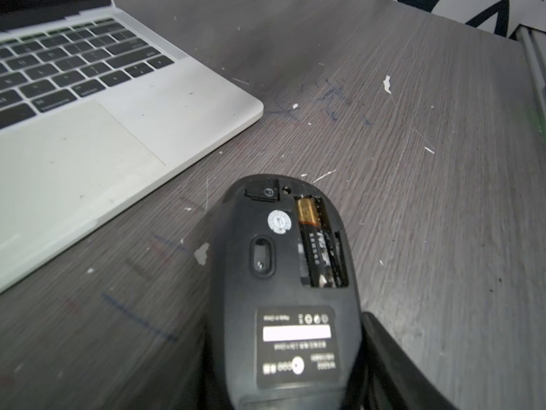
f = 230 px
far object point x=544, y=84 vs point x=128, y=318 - point x=544, y=84
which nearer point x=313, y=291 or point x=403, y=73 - point x=313, y=291
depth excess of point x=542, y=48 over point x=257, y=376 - 268 millimeters
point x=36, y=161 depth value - 131 millimeters
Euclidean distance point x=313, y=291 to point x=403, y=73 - 265 millimeters
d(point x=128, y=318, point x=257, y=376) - 66 millimeters
